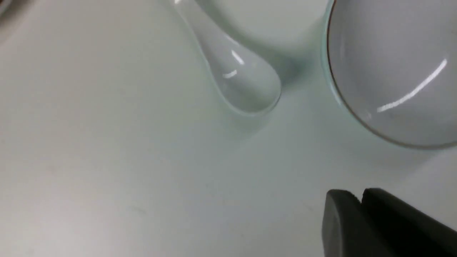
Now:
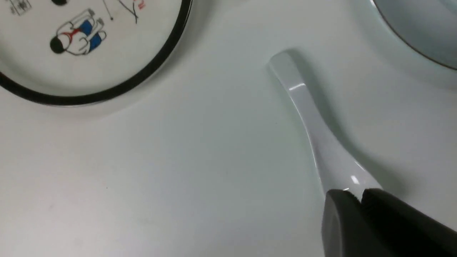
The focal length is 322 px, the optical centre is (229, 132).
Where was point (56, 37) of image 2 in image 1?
out of view
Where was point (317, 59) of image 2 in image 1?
out of view
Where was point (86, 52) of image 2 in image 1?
out of view
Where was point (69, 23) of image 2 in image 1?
out of view
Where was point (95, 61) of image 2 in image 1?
out of view
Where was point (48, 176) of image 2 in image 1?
out of view
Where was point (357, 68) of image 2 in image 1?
out of view
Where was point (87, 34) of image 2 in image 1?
out of view
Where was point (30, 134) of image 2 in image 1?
out of view
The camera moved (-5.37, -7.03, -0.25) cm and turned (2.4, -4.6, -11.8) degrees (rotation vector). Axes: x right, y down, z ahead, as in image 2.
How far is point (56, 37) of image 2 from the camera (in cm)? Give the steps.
Same point in image 1: out of view, so can't triangulate
Estimated depth ≈ 25.6 cm
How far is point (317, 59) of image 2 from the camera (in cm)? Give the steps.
Same point in image 1: out of view, so can't triangulate
Estimated depth ≈ 24.6 cm
